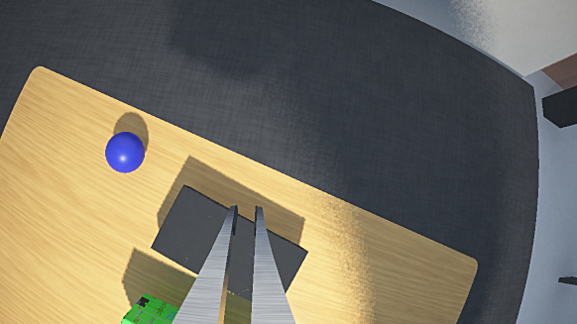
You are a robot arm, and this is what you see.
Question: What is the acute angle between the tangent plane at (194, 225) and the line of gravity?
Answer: 90 degrees

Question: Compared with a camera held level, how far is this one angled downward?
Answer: 77 degrees

